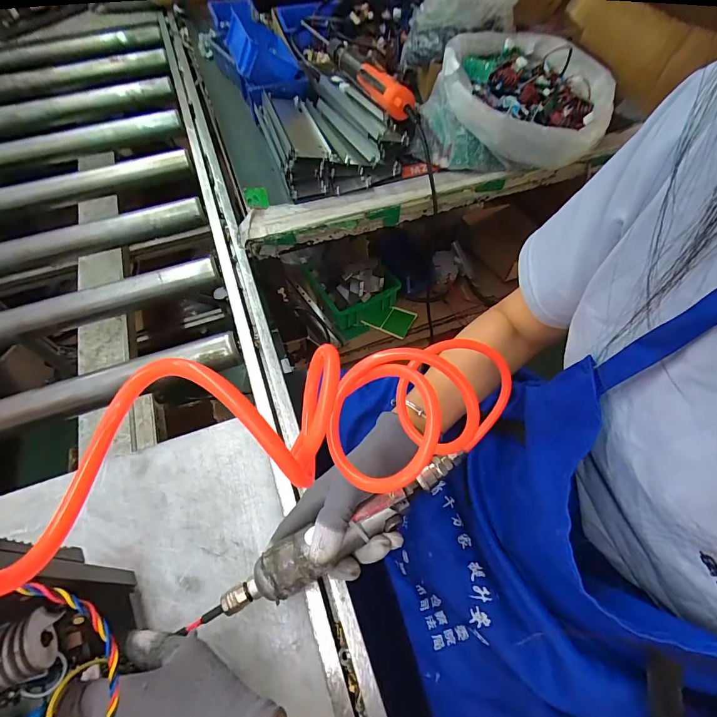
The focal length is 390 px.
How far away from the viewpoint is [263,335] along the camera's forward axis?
0.505 meters

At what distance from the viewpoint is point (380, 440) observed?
359mm

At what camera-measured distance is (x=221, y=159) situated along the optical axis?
687 millimetres

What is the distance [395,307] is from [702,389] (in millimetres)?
785

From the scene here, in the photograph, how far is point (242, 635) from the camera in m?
0.344

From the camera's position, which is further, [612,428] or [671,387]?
[612,428]

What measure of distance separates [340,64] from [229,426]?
0.649m

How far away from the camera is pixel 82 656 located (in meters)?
0.305

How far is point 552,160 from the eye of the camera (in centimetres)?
59.5

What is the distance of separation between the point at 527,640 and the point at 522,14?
947 millimetres

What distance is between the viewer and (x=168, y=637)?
0.299m

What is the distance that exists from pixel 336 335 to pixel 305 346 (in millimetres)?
98

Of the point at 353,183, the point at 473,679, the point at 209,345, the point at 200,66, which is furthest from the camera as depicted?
the point at 200,66

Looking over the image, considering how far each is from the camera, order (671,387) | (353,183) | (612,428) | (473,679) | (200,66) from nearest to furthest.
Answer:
(671,387) < (612,428) < (473,679) < (353,183) < (200,66)

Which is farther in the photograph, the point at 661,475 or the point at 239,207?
the point at 239,207

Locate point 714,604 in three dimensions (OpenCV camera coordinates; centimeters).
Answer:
(20.3, 14.1, 22.1)

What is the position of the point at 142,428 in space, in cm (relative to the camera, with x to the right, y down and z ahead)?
(-38.4, 12.5, 68.9)

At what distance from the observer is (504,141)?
1.839 ft

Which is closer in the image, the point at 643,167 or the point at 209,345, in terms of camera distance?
the point at 643,167

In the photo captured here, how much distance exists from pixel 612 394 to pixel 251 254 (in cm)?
49.4

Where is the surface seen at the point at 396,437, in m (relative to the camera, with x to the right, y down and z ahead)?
(0.035, 0.072, 0.354)

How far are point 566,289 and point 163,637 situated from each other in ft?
1.386

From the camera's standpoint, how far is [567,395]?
29.7cm
